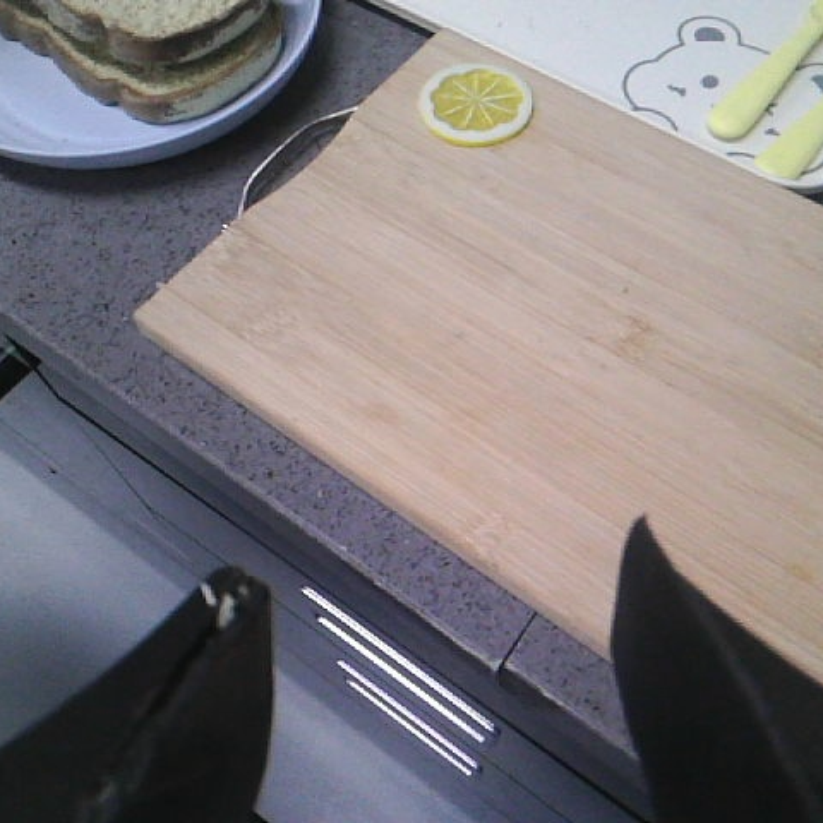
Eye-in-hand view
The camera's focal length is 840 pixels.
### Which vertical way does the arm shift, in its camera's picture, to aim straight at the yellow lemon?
Up.

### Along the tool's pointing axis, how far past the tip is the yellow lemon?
36.0 cm.

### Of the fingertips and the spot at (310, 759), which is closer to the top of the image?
The fingertips.

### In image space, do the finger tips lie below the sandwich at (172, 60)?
Yes.

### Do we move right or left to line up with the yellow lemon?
Right.

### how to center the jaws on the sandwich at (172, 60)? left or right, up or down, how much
Left by 13.0 cm, up by 7.7 cm.

